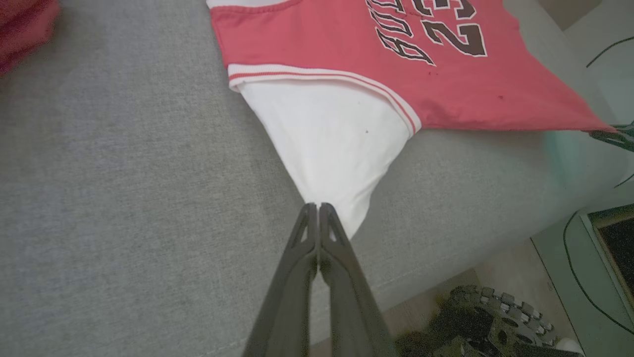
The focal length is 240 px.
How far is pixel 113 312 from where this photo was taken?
12.4cm

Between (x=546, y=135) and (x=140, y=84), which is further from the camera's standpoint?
(x=546, y=135)

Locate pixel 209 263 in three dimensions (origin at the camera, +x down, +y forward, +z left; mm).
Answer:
(44, 143, 64)

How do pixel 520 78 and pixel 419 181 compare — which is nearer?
pixel 419 181

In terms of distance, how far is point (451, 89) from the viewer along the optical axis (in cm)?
23.5

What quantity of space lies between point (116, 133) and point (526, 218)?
0.388 m

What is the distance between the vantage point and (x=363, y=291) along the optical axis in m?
0.066

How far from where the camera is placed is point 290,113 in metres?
0.147

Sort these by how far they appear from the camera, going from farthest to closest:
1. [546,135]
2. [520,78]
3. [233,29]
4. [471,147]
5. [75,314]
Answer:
[546,135]
[520,78]
[471,147]
[233,29]
[75,314]

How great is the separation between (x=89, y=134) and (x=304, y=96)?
0.128 metres

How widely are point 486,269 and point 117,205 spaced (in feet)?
2.875

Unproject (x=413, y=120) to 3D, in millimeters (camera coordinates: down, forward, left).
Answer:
(-56, 195, -78)

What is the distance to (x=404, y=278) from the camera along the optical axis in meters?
0.195

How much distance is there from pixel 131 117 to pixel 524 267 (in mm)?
1057

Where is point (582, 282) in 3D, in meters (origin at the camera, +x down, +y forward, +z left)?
(0.301, 0.736, -0.859)

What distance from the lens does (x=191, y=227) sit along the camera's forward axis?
5.63 inches

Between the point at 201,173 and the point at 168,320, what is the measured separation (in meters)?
0.086

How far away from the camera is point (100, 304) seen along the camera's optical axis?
12.2cm

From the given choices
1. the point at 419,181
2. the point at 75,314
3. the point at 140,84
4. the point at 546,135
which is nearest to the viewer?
the point at 75,314

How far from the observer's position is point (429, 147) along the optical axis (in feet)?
0.726

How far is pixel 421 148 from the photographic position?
0.218 m

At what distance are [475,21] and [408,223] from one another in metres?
0.296

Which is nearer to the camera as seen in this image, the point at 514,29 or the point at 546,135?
the point at 546,135
